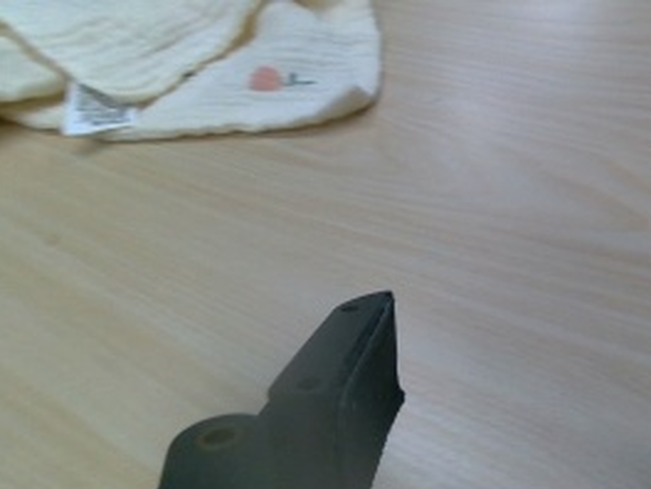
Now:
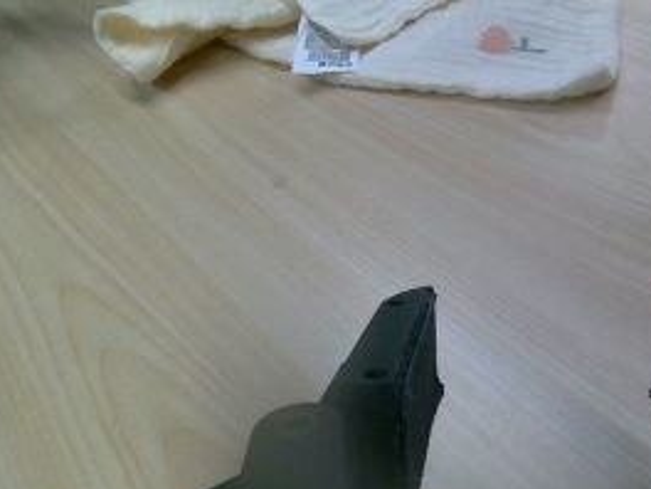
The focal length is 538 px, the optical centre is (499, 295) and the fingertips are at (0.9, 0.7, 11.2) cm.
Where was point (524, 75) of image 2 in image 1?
[290, 106]
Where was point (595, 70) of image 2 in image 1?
[347, 91]
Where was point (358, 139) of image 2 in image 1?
[134, 188]
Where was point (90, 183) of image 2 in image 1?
out of view
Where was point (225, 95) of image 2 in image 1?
[0, 167]
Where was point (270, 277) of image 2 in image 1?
[37, 331]
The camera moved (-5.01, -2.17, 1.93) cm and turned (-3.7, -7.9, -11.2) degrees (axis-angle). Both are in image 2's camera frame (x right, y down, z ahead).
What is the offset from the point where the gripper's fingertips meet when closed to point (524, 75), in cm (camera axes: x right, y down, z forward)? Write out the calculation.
In image 1: (290, 106)
Lens distortion: small
With the camera's turn undone = (290, 106) rotated by (3.7, 7.9, 11.2) degrees = (410, 44)
Disparity in x = 410 - 524 = -114 px
Pixels from centre = 410 - 499 = -89 px
Depth = (focal length · move right - pixels from centre · move ahead) / disparity = (538 · (-5.01) - (-89) · 1.93) / (-114) = (-2695.38 - (-171.77)) / (-114) = -2523.61 / (-114) = 22.1 cm
Right of the camera = (x - centre x) · depth / focal length = (524 - 499) · 22.1 / 538 = 1.0 cm
Down from the camera = (y - centre y) · depth / focal length = (75 - 295) · 22.1 / 538 = -9.0 cm
Offset = (right, down, depth) - fingertips = (1.0, -9.0, 22.1) - (0.9, 0.7, 11.2) = (0.1, -9.7, 10.9) cm
Between the fingers? no
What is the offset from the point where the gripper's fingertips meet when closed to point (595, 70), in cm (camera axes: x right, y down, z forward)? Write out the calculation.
In image 1: (347, 91)
Lens distortion: small
With the camera's turn undone = (347, 91) rotated by (3.7, 7.9, 11.2) degrees = (467, 37)
Disparity in x = 467 - 595 = -128 px
Pixels from centre = 467 - 499 = -32 px
Depth = (focal length · move right - pixels from centre · move ahead) / disparity = (538 · (-5.01) - (-32) · 1.93) / (-128) = (-2695.38 - (-61.76)) / (-128) = -2633.62 / (-128) = 20.6 cm
Right of the camera = (x - centre x) · depth / focal length = (595 - 499) · 20.6 / 538 = 3.7 cm
Down from the camera = (y - centre y) · depth / focal length = (70 - 295) · 20.6 / 538 = -8.6 cm
Offset = (right, down, depth) - fingertips = (3.7, -8.6, 20.6) - (0.9, 0.7, 11.2) = (2.8, -9.3, 9.4) cm
Between the fingers? no
